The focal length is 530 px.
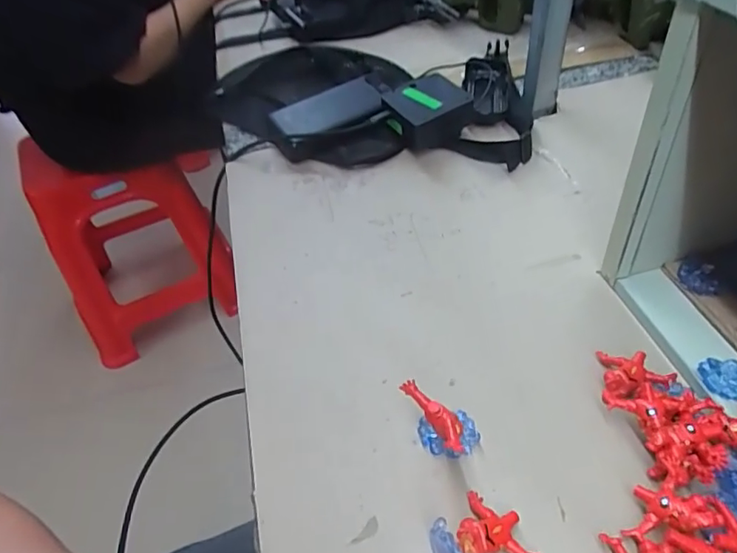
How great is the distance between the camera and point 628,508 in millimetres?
302

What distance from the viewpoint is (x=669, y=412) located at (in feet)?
1.025

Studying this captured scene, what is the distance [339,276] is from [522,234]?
17.1cm

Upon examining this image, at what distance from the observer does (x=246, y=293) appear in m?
0.446

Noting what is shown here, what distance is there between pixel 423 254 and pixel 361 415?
167 mm

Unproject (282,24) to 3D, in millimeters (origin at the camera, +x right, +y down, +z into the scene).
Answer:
(-129, -384, 801)

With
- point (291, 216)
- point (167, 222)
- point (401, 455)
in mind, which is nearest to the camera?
point (401, 455)

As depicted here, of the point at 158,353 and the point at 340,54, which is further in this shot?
the point at 158,353

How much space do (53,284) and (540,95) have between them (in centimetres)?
190.0

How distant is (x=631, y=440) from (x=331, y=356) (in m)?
0.212

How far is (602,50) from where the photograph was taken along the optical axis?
0.703 metres

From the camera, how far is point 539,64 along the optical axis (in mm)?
575

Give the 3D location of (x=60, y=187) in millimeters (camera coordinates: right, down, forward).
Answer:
(-593, -173, 1052)

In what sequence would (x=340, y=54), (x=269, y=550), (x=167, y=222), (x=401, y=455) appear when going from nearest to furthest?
(x=269, y=550), (x=401, y=455), (x=340, y=54), (x=167, y=222)

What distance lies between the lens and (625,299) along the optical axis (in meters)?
0.404

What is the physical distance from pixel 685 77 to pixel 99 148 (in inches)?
40.23

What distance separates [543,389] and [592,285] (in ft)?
0.363

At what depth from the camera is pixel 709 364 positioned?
0.344 meters

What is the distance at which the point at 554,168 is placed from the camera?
0.530 meters

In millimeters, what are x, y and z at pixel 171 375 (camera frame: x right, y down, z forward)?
(-479, 241, 1324)

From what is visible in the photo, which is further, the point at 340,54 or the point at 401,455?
the point at 340,54

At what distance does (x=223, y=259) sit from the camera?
129.3cm

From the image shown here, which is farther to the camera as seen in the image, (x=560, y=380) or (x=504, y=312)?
(x=504, y=312)
